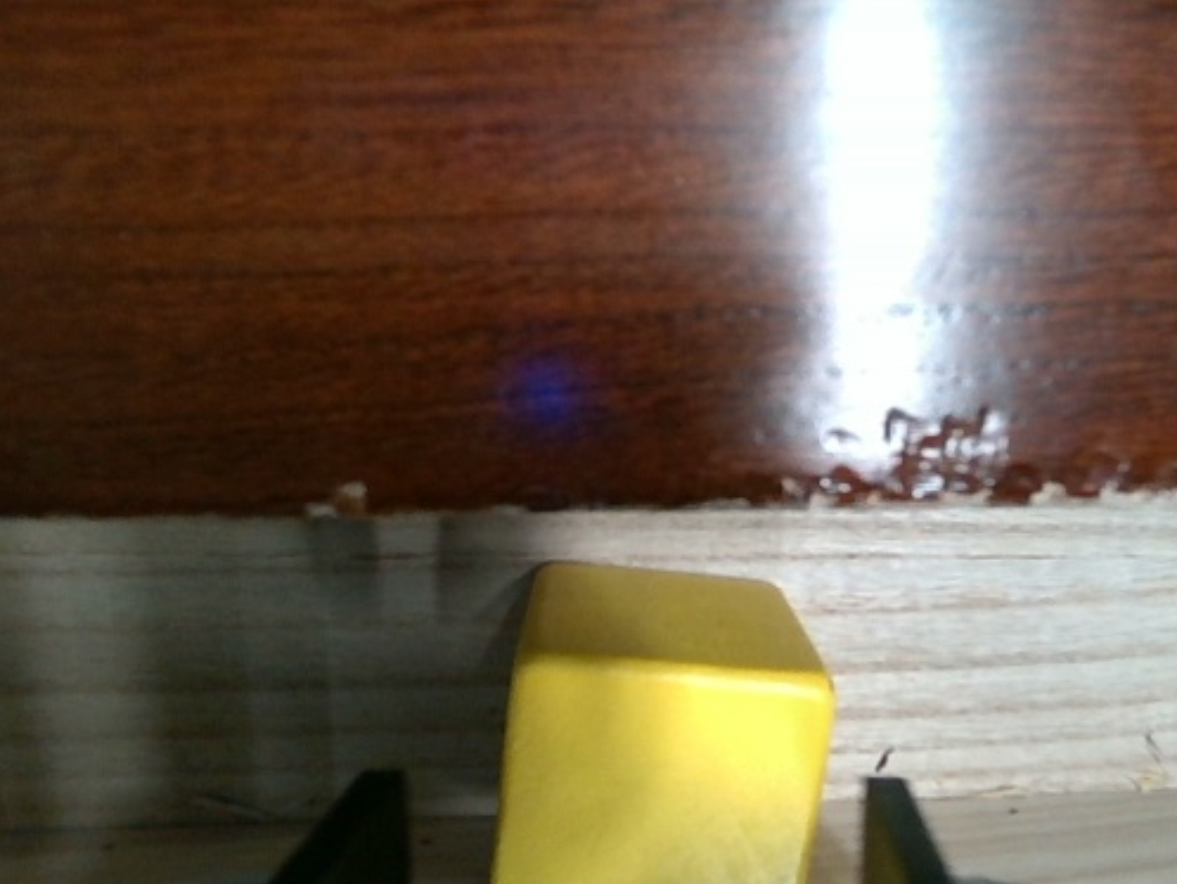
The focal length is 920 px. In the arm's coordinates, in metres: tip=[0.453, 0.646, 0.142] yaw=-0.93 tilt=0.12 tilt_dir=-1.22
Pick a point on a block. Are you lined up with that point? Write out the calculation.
Block: at (661, 766)
Going straight down, the gripper lands at: (641, 811)
Offset right in the picture: about 0.002 m
Offset up in the picture: about 0.020 m
Picture right, in the arm's axes = (cos(yaw), sin(yaw)) = (cos(-0.93), sin(-0.93)) = (0.598, -0.802)
Picture up, in the arm's axes = (-sin(yaw), cos(yaw)) = (0.802, 0.598)
Move = offset right * picture right + offset up * picture up = 0.002 * (0.598, -0.802) + 0.020 * (0.802, 0.598) = (0.017, 0.010) m
Goal = tip + move = (0.453, 0.646) + (0.017, 0.010) = (0.470, 0.656) m
Length of the move = sqrt(0.017^2 + 0.010^2) = 0.01972 m
Lined up (within 0.02 m)? 0.01972 < 0.02, so yes
